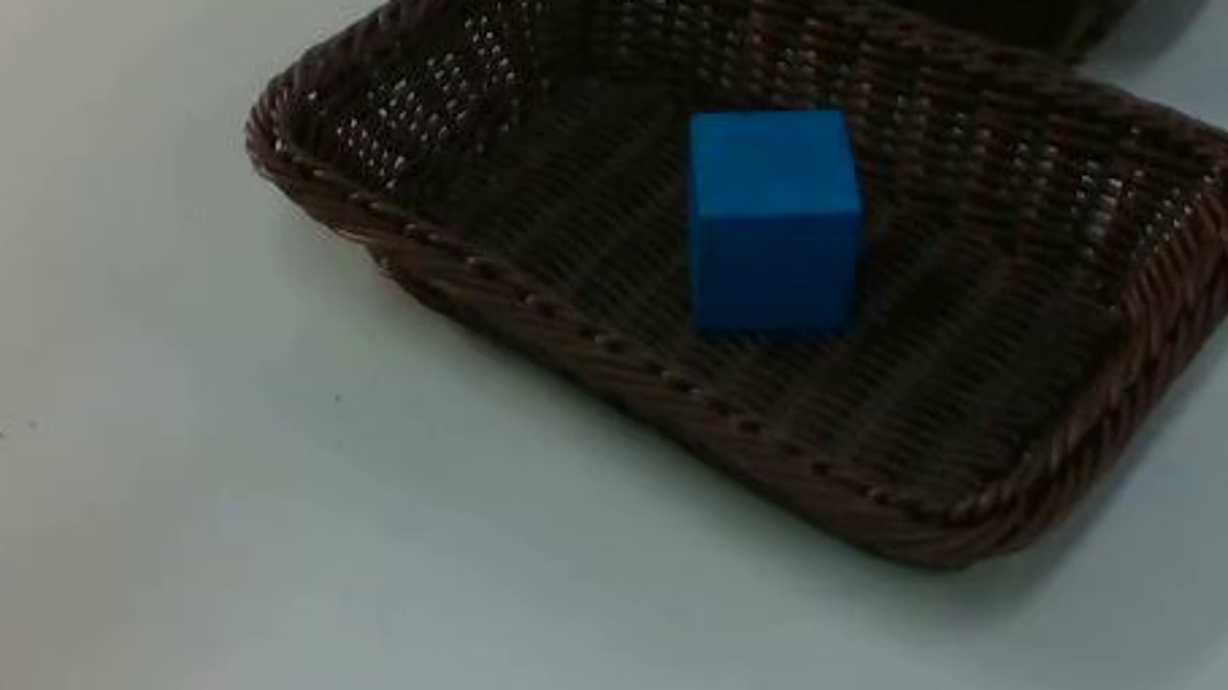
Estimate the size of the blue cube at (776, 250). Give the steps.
Physical span ≈ 6.9 cm
Opposite edges: (776, 112), (776, 331)
Span in pixels = 331 - 112 = 219 px
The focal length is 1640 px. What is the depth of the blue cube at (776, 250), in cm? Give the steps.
Distance = focal length × physical span / span in pixels = 1640 × 6.9 / 219 = 51.7 cm
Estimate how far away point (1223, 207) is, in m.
0.496
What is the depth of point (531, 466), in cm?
51.2
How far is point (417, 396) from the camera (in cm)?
53.3
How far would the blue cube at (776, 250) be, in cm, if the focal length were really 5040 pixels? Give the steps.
Distance = focal length × physical span / span in pixels = 5040 × 6.9 / 219 = 158.8 cm
